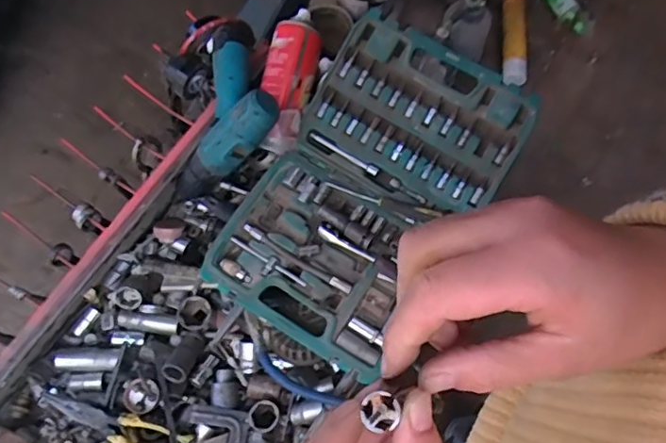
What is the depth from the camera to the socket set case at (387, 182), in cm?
68.7
